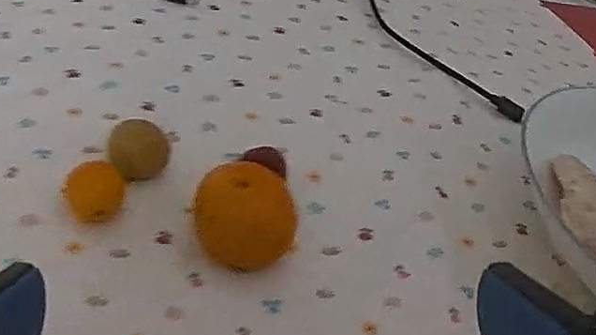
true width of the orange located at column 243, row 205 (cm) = 3.8
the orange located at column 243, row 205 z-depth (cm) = 25.3
